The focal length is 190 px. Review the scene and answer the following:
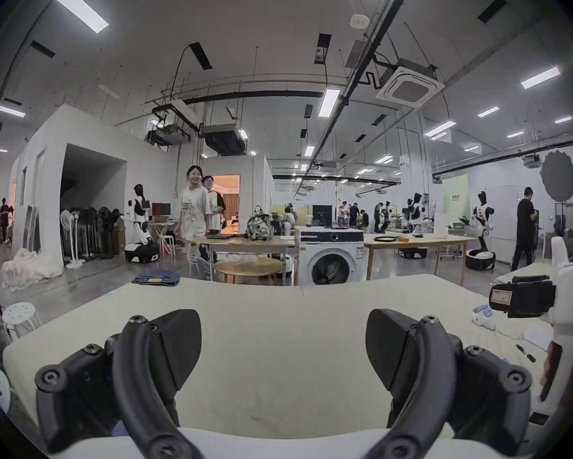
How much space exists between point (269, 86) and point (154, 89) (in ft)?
13.283

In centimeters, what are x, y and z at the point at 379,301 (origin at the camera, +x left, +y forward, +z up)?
(-47.1, 83.8, -36.2)

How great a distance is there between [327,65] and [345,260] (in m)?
5.496

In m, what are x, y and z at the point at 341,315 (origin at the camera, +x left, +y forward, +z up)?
(-0.237, 0.739, -0.372)

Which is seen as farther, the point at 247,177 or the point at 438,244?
the point at 247,177

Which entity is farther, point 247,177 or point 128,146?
point 247,177

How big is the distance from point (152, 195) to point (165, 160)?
1312mm

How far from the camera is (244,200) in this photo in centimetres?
641.4

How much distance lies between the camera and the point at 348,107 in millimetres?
6157

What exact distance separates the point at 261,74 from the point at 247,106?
2.230 metres

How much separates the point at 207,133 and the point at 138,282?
5.166 metres

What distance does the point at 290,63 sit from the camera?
3918 mm

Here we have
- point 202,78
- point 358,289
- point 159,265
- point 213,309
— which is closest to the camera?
point 213,309

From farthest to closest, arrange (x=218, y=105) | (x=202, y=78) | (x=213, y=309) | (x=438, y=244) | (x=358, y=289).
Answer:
(x=218, y=105) → (x=202, y=78) → (x=438, y=244) → (x=358, y=289) → (x=213, y=309)

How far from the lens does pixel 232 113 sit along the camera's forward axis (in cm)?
669.5

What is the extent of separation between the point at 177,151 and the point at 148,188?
1.846 m

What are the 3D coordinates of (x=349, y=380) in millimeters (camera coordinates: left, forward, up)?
(-169, 379, -402)

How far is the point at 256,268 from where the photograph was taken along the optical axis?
1.906 meters

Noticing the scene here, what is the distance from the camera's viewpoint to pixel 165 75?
3655 mm

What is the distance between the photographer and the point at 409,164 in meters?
5.666

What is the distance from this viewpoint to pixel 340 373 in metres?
0.412

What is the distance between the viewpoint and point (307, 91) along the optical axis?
3458 mm

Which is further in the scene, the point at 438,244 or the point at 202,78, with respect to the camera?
the point at 202,78
